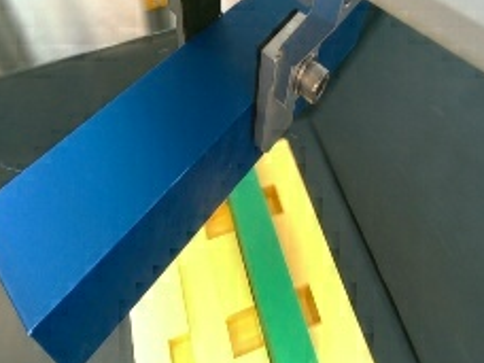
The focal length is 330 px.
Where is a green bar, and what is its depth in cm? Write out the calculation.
Position in the image: (294, 359)
Endpoints: (251, 284), (288, 273)
Span in the image = sqrt((288 - 251)^2 + (284 - 273)^2) = 39 px
Real span ≈ 3.9 cm
Distance = focal length * real span / span in the image = 330 * 3.9 / 39 = 33.0 cm
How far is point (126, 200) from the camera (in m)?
0.113
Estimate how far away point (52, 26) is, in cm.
58.7
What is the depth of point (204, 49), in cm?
15.4
